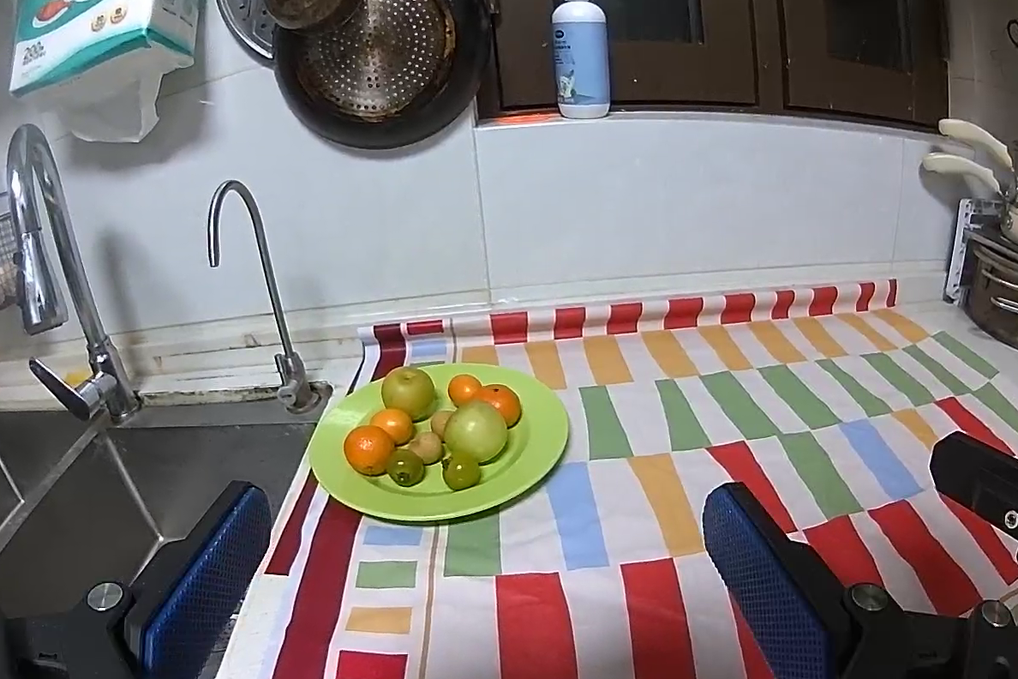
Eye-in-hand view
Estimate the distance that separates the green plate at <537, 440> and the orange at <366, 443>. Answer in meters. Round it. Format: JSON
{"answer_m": 0.14}
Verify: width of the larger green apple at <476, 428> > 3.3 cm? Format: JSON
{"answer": true}
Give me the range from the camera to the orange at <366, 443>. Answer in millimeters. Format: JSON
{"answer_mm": 399}
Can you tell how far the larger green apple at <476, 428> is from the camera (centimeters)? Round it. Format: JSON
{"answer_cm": 40}
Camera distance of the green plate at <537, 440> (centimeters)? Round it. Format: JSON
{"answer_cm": 42}
